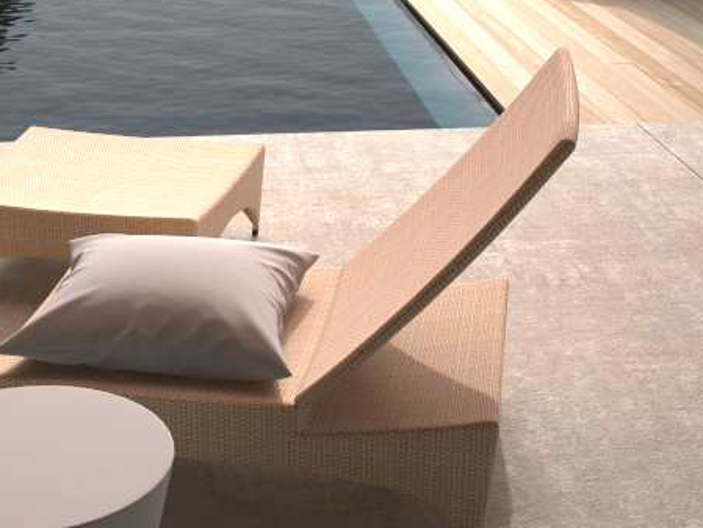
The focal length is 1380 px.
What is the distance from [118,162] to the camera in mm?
4025

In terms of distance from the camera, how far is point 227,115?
6.60 m

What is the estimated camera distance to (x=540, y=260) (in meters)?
4.09

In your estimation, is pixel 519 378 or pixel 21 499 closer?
pixel 21 499

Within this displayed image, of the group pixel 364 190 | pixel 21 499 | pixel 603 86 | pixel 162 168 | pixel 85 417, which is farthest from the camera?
pixel 603 86

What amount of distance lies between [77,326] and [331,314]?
0.59 meters

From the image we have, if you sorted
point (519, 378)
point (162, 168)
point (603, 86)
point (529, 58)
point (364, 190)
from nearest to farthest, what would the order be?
point (519, 378), point (162, 168), point (364, 190), point (603, 86), point (529, 58)

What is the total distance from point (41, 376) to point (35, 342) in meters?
0.07

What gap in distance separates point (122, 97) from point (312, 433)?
453 centimetres

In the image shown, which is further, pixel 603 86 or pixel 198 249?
pixel 603 86

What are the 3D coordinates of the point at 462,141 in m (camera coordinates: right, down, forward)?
(0.40, -0.45, 5.17)

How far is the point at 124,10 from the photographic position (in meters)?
8.94

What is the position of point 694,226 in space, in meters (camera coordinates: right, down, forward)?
(1.03, -0.12, 4.37)

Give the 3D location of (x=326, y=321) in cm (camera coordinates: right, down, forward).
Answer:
(-6, 12, 298)

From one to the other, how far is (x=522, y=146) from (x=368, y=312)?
0.44 meters

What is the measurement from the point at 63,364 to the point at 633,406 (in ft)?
4.37

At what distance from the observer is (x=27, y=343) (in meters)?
2.66

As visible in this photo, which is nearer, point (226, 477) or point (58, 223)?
point (226, 477)

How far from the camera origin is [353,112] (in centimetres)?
666

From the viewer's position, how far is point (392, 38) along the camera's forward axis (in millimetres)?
8140

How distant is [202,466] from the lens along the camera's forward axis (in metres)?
2.96

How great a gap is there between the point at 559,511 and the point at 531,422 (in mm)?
365

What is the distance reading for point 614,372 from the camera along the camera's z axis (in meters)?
3.43
